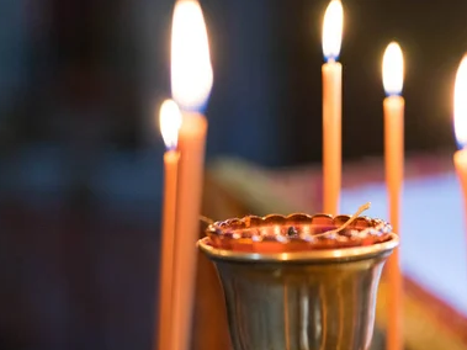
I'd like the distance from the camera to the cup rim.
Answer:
51.0 cm
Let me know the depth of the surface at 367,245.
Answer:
52.4 cm
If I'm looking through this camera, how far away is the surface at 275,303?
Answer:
52.0 cm
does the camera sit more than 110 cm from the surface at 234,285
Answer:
nope
